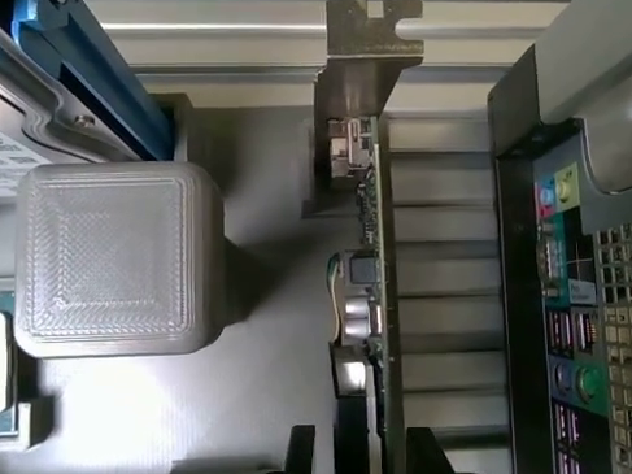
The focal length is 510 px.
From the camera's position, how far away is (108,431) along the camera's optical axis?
0.203m

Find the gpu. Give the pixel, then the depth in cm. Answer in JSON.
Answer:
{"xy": [378, 227], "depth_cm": 13.9}

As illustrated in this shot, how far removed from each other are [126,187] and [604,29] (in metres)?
0.132

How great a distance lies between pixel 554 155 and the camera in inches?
7.46

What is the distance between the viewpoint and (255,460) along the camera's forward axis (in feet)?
0.668

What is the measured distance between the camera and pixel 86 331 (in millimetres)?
72

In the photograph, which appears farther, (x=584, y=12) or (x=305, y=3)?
(x=305, y=3)

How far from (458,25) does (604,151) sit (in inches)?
4.11

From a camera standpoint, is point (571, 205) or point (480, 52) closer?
point (571, 205)

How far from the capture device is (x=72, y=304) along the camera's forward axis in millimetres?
72

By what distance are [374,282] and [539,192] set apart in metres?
0.101

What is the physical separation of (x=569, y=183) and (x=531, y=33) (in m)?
0.091

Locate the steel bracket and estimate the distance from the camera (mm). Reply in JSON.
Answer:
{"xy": [365, 59], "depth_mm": 100}

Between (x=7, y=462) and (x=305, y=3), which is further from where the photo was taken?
(x=305, y=3)

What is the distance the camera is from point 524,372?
0.201m

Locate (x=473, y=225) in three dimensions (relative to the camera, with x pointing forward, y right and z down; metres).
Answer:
(0.223, 0.069, -0.005)

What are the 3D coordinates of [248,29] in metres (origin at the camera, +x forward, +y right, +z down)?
(0.232, -0.030, -0.094)

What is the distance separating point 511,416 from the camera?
0.661ft

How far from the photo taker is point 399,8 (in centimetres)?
9.9
